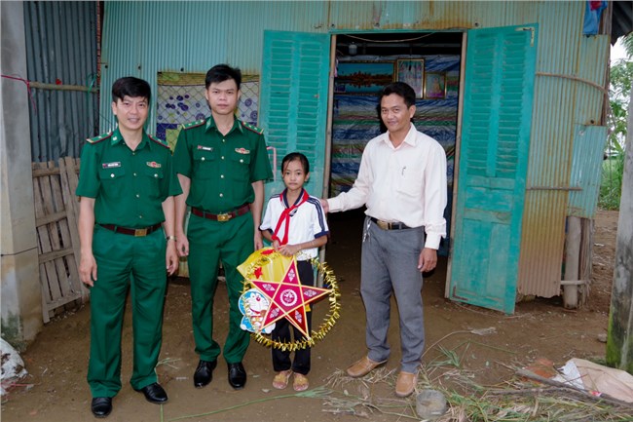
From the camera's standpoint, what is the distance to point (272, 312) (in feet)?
10.1

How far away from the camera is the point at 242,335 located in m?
3.45

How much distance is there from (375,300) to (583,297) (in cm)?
279

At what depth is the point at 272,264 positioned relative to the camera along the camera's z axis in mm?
3156

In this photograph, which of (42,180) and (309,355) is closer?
(309,355)

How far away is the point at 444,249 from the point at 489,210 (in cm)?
230

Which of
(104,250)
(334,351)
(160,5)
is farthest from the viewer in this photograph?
(160,5)

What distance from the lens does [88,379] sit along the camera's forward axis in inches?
123

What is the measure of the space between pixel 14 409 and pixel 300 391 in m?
1.75

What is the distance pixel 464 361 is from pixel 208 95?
2.63 meters

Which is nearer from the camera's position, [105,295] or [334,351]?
[105,295]

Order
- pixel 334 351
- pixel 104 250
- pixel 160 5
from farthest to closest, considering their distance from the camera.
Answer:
pixel 160 5, pixel 334 351, pixel 104 250

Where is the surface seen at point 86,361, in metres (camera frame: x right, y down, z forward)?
(-1.67, 1.09, 3.78)

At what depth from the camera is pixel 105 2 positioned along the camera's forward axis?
204 inches

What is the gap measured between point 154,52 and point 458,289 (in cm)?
381

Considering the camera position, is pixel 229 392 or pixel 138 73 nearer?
pixel 229 392

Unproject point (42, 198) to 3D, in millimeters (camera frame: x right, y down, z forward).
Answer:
(-2317, -107, 4410)

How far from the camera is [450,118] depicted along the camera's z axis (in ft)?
24.2

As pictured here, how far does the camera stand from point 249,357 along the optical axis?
392 centimetres

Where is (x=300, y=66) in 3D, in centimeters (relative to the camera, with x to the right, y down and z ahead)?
(-15, -135, 490)

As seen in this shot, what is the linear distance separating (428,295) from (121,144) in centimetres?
358

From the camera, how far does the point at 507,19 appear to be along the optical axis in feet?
15.4

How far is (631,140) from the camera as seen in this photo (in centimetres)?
344
